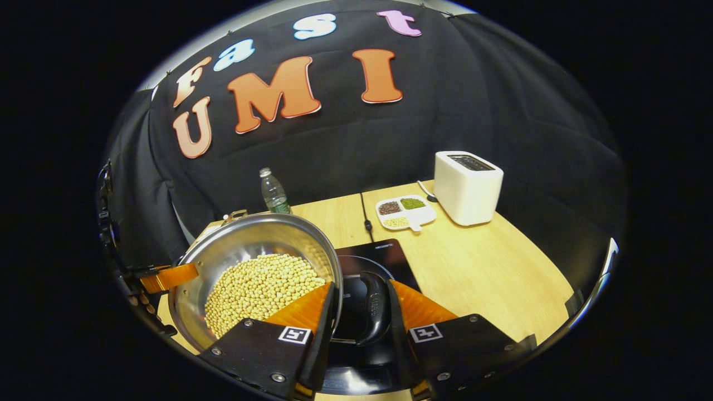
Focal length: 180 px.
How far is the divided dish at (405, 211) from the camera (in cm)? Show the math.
Physical size ≈ 16.7 cm
Edges: (378, 218), (434, 210)
Apparent size = √((434 - 378)² + (218 - 210)²) = 57 px
Distance = focal length · physical size / apparent size = 180 · 16.7 / 57 = 52.7 cm
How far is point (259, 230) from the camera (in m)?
0.286
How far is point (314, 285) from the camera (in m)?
0.219
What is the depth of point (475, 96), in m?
0.543
